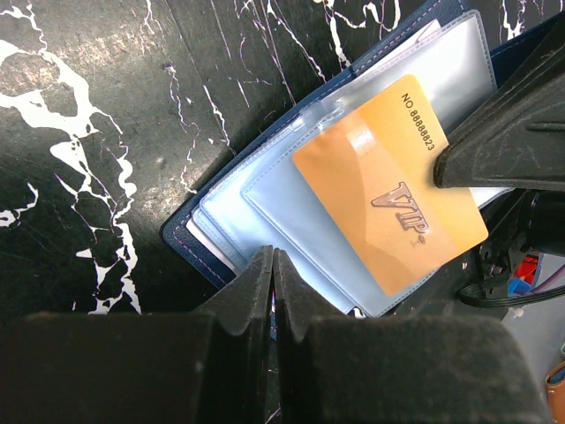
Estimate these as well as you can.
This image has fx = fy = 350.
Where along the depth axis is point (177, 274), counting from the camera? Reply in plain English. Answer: Its depth is about 14 cm.
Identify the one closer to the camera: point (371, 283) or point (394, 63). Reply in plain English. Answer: Point (394, 63) is nearer.
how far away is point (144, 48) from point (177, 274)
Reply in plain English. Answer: About 8 cm.
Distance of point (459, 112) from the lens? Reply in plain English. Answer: The camera is 15 cm from point (459, 112).
